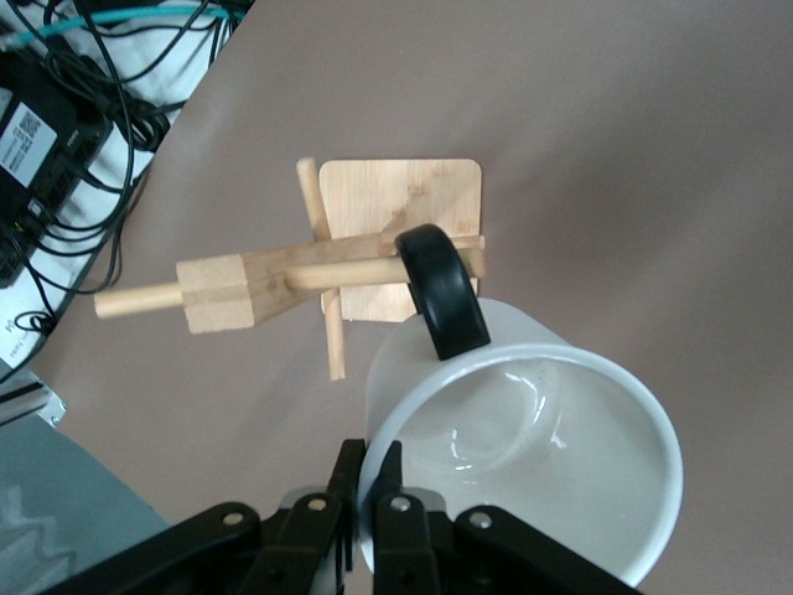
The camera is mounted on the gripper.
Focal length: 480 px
length estimate for the black handle near [441, 290] ... 4 centimetres
